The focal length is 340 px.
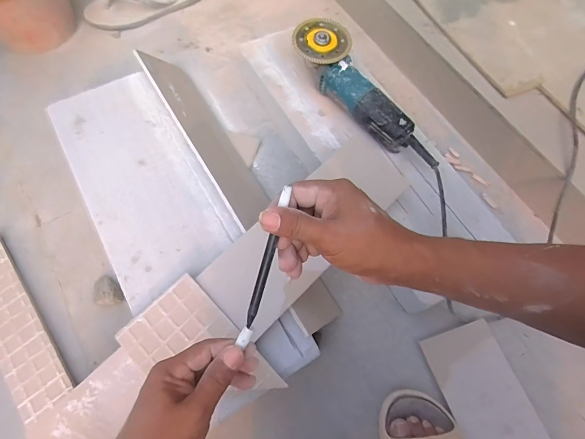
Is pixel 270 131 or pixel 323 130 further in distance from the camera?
pixel 270 131

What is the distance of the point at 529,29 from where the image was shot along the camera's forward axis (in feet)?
2.213

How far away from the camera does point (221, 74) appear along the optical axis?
0.729 meters

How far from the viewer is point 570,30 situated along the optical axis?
26.87 inches

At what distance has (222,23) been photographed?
807mm

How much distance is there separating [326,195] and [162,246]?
0.318m

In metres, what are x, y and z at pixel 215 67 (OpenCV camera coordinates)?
(-0.166, -0.325, 0.734)

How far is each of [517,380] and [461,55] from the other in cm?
57.5

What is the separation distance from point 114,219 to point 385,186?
427mm

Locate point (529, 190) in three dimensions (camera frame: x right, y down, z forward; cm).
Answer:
(43.0, -5.2, 62.1)

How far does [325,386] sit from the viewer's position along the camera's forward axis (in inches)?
20.46

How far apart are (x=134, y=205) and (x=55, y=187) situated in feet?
0.718

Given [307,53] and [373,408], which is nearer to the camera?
[373,408]

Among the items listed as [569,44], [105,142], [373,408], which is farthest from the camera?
[569,44]

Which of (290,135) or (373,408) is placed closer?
(373,408)

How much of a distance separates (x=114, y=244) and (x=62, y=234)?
0.158m

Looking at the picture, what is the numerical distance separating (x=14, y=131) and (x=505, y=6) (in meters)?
1.006

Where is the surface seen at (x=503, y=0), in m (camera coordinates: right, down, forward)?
(0.423, -0.439, 0.685)

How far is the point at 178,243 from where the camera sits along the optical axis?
51.1 centimetres

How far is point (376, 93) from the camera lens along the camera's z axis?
0.573 m

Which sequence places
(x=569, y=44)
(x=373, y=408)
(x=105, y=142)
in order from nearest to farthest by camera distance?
(x=373, y=408) → (x=105, y=142) → (x=569, y=44)

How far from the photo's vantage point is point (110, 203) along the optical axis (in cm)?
52.7

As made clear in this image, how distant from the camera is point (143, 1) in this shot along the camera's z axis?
774 mm
